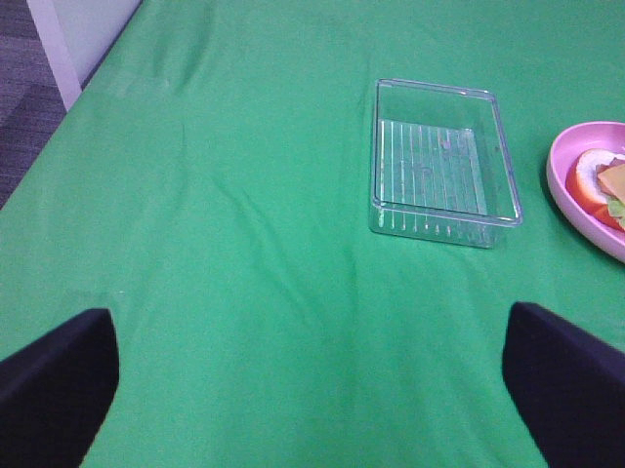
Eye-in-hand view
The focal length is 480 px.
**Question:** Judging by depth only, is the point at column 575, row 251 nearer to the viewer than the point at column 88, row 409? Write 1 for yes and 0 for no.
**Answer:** 0

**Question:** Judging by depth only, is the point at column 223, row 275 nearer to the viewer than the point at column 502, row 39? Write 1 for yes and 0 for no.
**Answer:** 1

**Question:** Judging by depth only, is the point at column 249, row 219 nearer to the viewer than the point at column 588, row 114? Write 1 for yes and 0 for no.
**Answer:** 1

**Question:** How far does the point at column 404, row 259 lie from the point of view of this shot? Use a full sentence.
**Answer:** The camera is separated from the point at column 404, row 259 by 443 millimetres.

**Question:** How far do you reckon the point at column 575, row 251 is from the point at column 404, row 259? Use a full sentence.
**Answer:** The point at column 575, row 251 and the point at column 404, row 259 are 172 millimetres apart.

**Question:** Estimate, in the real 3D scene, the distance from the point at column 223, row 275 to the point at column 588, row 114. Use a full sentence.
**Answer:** The segment joining the point at column 223, row 275 and the point at column 588, row 114 has a length of 503 millimetres.

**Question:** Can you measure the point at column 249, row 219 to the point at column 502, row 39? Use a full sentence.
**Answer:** A straight line from the point at column 249, row 219 to the point at column 502, row 39 would be 498 millimetres long.

